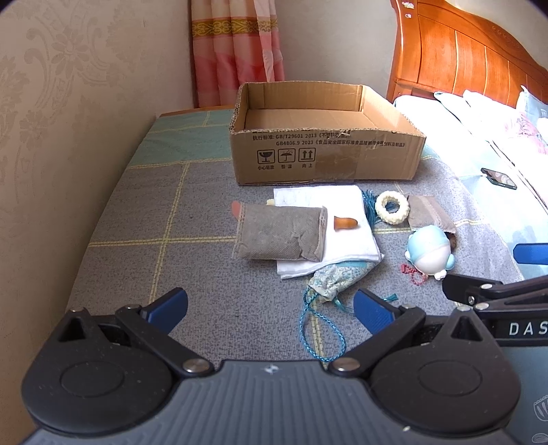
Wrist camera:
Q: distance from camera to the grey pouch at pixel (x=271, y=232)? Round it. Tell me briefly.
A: About 23 cm.
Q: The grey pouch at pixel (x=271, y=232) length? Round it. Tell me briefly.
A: 8 cm, roughly.
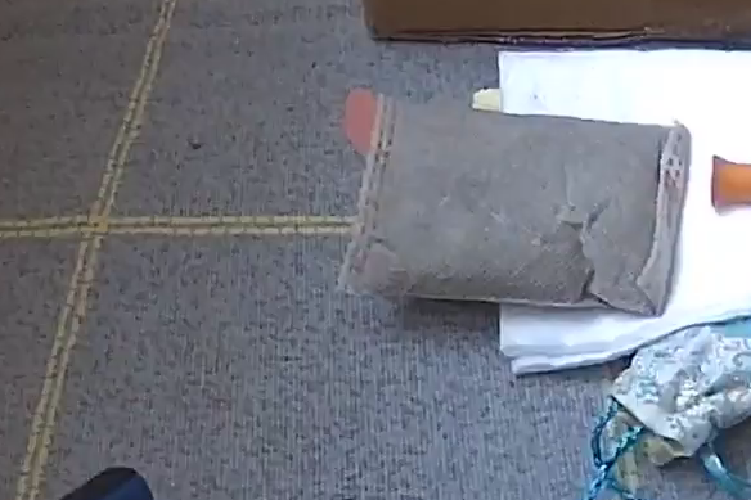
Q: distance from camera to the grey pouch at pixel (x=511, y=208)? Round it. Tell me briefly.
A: About 24 cm.
